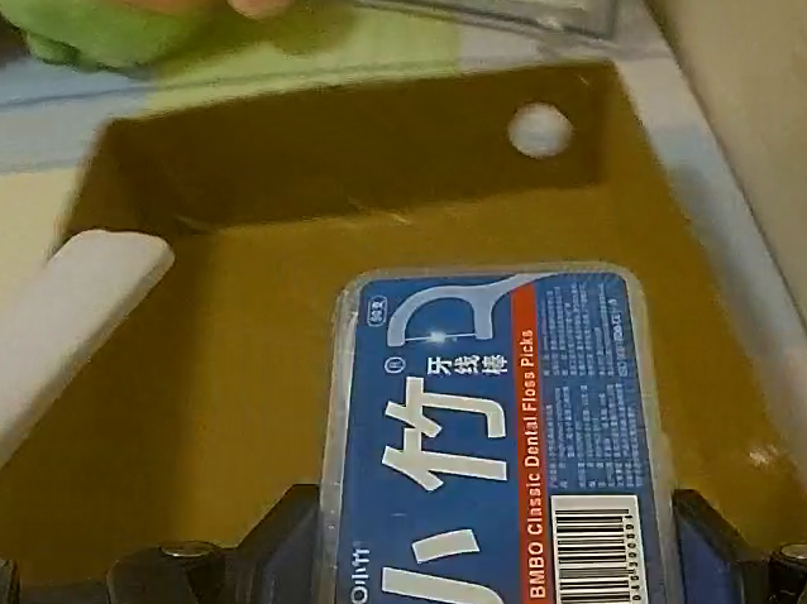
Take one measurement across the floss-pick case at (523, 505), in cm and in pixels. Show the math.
Physical size: about 4.8 cm
Edges: (320, 511), (671, 502)
Size in pixels = sqrt((671 - 320)^2 + (511 - 502)^2) = 351 px
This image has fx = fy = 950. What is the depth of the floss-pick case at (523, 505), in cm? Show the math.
Distance from the camera = focal length * physical size / size in pixels = 950 * 4.8 / 351 = 13.0 cm
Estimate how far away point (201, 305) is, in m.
0.371
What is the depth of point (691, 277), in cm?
30.0
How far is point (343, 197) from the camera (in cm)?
40.3
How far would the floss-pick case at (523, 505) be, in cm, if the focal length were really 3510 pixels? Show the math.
Distance from the camera = focal length * physical size / size in pixels = 3510 * 4.8 / 351 = 48.0 cm
